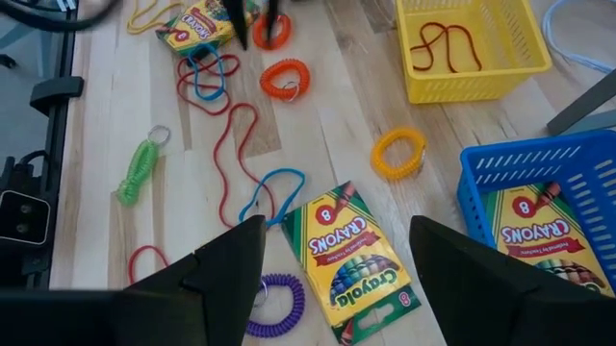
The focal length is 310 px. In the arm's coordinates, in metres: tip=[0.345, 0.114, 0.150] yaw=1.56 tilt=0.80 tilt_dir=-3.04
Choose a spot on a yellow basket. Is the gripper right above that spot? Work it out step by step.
Yellow basket: at (423, 48)
Where the gripper would land: (343, 278)
Gap right in the picture ≈ 0.096 m
Gap up in the picture ≈ 0.239 m
Picture right, in the arm's axes = (cos(yaw), sin(yaw)) = (cos(1.56), sin(1.56)) = (0.011, 1.000)
Picture up, in the arm's axes = (-sin(yaw), cos(yaw)) = (-1.000, 0.011)
Move = gap right × picture right + gap up × picture up = 0.096 × (0.011, 1.000) + 0.239 × (-1.000, 0.011) = (-0.238, 0.099) m
Goal = tip + move = (0.345, 0.114) + (-0.238, 0.099) = (0.107, 0.213) m
Length of the move = √((-0.238)² + 0.099²) = 0.258 m
Lined up (within 0.02 m)? 0.258 ≥ 0.02, so no
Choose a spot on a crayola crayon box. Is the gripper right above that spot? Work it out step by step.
Crayola crayon box: at (351, 259)
Where the gripper would land: (343, 278)
Gap right in the picture ≈ 0.007 m
Gap up in the picture ≈ 0.014 m
Picture right, in the arm's axes = (cos(yaw), sin(yaw)) = (cos(1.56), sin(1.56)) = (0.011, 1.000)
Picture up, in the arm's axes = (-sin(yaw), cos(yaw)) = (-1.000, 0.011)
Move = gap right × picture right + gap up × picture up = 0.007 × (0.011, 1.000) + 0.014 × (-1.000, 0.011) = (-0.014, 0.007) m
Goal = tip + move = (0.345, 0.114) + (-0.014, 0.007) = (0.331, 0.121) m
Length of the move = √((-0.014)² + 0.007²) = 0.016 m
Lined up (within 0.02 m)? 0.016 < 0.02, so yes
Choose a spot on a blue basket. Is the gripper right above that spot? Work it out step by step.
Blue basket: at (509, 178)
Where the gripper would land: (343, 278)
Gap right in the picture ≈ 0.140 m
Gap up in the picture ≈ 0.077 m
Picture right, in the arm's axes = (cos(yaw), sin(yaw)) = (cos(1.56), sin(1.56)) = (0.011, 1.000)
Picture up, in the arm's axes = (-sin(yaw), cos(yaw)) = (-1.000, 0.011)
Move = gap right × picture right + gap up × picture up = 0.140 × (0.011, 1.000) + 0.077 × (-1.000, 0.011) = (-0.075, 0.141) m
Goal = tip + move = (0.345, 0.114) + (-0.075, 0.141) = (0.270, 0.255) m
Length of the move = √((-0.075)² + 0.141²) = 0.160 m
Lined up (within 0.02 m)? 0.160 ≥ 0.02, so no
